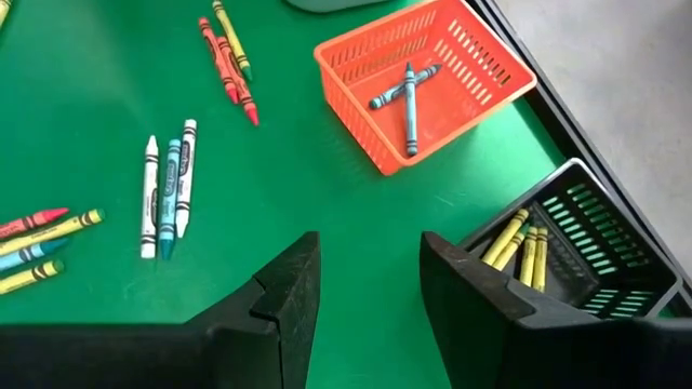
Query: To drop the black basket at x=572, y=254 out of the shot soonest, which way should the camera pan, left or right?
Result: left
Query: Imagine wiping the image blank with a sideways stroke beginning at the right border. Does the black basket at x=572, y=254 vanish ahead of the centre point?
Result: yes
